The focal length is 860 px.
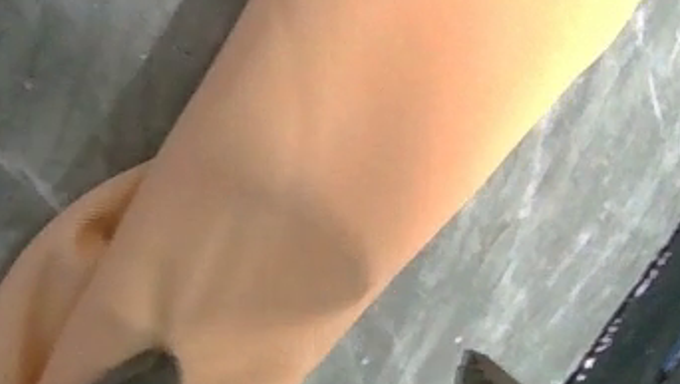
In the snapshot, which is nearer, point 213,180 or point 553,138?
point 213,180

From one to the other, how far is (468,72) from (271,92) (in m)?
0.033

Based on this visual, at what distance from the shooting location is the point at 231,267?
5.54 inches

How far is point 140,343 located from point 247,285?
0.065ft

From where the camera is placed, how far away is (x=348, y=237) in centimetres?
14.6

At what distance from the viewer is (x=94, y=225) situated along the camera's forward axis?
136 millimetres

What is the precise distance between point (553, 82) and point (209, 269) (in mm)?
69

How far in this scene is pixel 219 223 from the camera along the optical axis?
137mm

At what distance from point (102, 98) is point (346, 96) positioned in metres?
0.038

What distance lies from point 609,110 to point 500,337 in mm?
71

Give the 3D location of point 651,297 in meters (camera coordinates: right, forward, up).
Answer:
(0.111, 0.304, -0.038)

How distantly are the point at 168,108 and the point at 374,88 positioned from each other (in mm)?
33

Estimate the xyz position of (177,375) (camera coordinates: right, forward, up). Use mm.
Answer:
(-27, 144, -31)

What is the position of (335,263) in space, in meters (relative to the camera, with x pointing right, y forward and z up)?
(-0.001, 0.146, -0.012)

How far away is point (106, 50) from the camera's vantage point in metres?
0.128

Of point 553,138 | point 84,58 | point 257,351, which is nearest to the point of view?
point 84,58

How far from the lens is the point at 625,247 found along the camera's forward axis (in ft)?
0.904

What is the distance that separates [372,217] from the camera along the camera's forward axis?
146 millimetres

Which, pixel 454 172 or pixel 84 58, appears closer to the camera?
pixel 84 58

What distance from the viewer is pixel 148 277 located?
13.6 centimetres

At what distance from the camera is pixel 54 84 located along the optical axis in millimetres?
126

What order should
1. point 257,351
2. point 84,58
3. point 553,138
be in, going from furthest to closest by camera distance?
point 553,138
point 257,351
point 84,58

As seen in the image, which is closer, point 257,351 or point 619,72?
point 257,351
